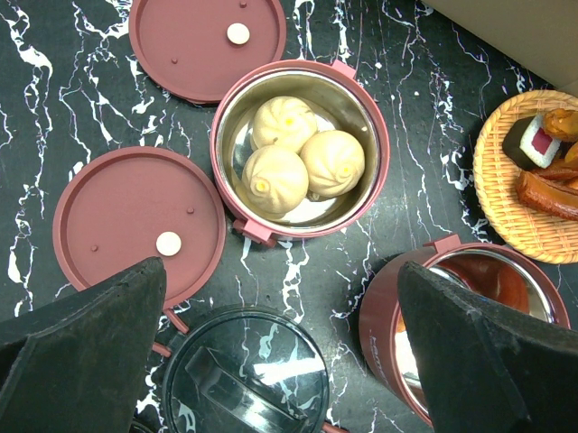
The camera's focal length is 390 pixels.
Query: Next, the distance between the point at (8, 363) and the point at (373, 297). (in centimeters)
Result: approx 28.0 centimeters
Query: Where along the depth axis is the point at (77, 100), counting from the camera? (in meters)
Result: Approximately 0.350 meters.
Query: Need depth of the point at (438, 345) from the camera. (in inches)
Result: Maybe 4.3 inches.
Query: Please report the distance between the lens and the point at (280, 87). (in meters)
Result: Estimated at 0.335 meters.
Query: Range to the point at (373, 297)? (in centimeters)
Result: It's about 31.7 centimeters away.
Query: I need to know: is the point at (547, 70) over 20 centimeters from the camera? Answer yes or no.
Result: yes
